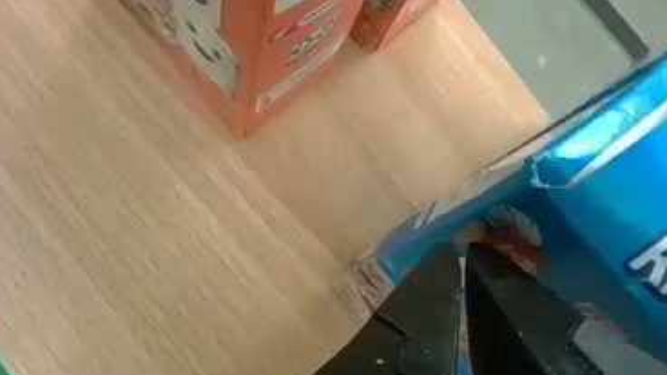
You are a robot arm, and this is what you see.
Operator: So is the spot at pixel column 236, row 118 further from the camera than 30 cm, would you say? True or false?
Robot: False.
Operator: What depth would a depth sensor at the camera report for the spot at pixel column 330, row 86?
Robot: 21.4 cm.
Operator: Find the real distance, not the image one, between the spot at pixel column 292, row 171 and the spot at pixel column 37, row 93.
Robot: 8.1 cm.
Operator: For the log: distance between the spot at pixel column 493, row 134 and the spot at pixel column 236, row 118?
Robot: 9.7 cm.
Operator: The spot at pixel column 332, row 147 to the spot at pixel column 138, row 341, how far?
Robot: 8.5 cm.
